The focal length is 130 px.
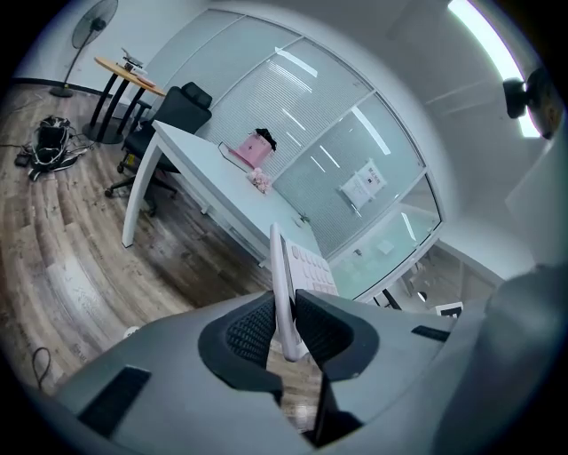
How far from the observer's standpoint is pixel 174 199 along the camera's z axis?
1156 mm

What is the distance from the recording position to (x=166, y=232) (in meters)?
0.88

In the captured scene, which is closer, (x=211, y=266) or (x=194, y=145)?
(x=194, y=145)

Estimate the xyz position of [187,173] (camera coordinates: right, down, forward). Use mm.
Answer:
(-330, -186, 386)

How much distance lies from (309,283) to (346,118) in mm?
1670

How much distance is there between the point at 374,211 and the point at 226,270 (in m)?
1.73

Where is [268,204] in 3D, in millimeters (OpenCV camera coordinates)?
(-81, -122, 712)

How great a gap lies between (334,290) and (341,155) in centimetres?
145.6

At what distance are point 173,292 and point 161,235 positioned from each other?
460 mm

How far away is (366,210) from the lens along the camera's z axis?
1.40 meters

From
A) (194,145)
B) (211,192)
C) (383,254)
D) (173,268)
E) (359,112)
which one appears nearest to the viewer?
(211,192)

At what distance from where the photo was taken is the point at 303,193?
1.38 m

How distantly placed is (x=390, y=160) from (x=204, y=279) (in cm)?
219.3

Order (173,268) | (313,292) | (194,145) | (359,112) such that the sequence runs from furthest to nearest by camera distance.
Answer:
(359,112) → (173,268) → (194,145) → (313,292)

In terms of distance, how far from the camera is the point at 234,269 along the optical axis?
1234mm

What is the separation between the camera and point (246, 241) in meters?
1.59

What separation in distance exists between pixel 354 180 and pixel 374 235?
32.09 inches

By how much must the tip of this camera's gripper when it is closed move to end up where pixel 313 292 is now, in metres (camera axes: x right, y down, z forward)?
(0.016, -0.002, -0.013)

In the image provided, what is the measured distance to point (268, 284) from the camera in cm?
145.9

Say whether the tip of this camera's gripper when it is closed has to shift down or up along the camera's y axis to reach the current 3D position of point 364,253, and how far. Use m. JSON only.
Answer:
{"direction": "down", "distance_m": 0.317}

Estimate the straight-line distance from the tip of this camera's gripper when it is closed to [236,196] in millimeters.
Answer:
413

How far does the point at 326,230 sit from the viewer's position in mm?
1503

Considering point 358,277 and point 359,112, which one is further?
point 358,277

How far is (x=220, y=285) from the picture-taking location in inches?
38.79

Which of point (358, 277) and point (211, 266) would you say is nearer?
point (211, 266)

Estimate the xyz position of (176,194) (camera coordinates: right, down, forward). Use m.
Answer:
(-1.170, -0.364, 1.210)

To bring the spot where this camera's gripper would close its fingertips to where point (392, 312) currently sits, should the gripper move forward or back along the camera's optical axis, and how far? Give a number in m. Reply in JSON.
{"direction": "back", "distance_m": 0.055}
